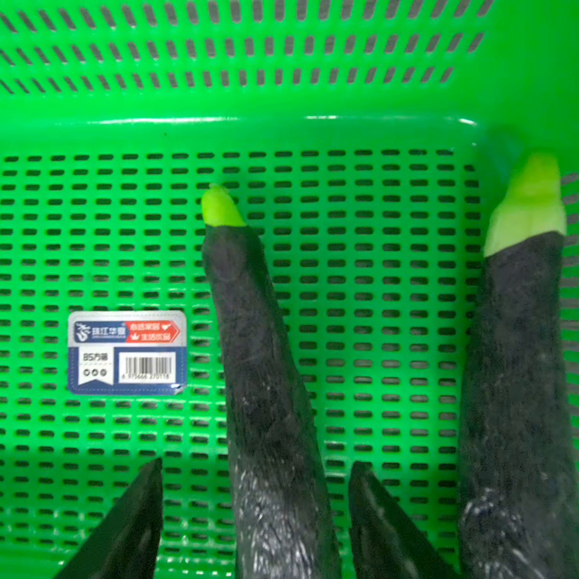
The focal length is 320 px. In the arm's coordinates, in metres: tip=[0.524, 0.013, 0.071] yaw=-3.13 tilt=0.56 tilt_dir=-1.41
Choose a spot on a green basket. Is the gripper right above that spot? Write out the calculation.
Green basket: at (15, 226)
Spot straight below the gripper: (271, 426)
Gap right in the image ~ -0.121 m
Gap up in the image ~ 0.082 m
Image right, in the arm's axes = (cos(yaw), sin(yaw)) = (cos(-3.13), sin(-3.13)) = (-1.000, -0.012)
Image up, in the arm's axes = (-sin(yaw), cos(yaw)) = (0.012, -1.000)
Move = gap right * image right + gap up * image up = -0.121 * (-1.000, -0.012) + 0.082 * (0.012, -1.000) = (0.122, -0.081) m
Goal = tip + move = (0.524, 0.013) + (0.122, -0.081) = (0.646, -0.068) m
Distance to move = sqrt(0.122**2 + (-0.081)**2) = 0.146 m
Lined up (within 0.02 m)? 0.146 >= 0.02, so no
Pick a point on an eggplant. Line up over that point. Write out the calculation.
Eggplant: at (265, 376)
Spot straight below the gripper: (271, 426)
Gap right in the image ~ 0.000 m
Gap up in the image ~ 0.026 m
Image right, in the arm's axes = (cos(yaw), sin(yaw)) = (cos(-3.13), sin(-3.13)) = (-1.000, -0.012)
Image up, in the arm's axes = (-sin(yaw), cos(yaw)) = (0.012, -1.000)
Move = gap right * image right + gap up * image up = 0.000 * (-1.000, -0.012) + 0.026 * (0.012, -1.000) = (0.000, -0.026) m
Goal = tip + move = (0.524, 0.013) + (0.000, -0.026) = (0.524, -0.013) m
Distance to move = sqrt(0.000**2 + (-0.026)**2) = 0.026 m
Lined up to begin with (within 0.02 m)? 0.026 >= 0.02, so no
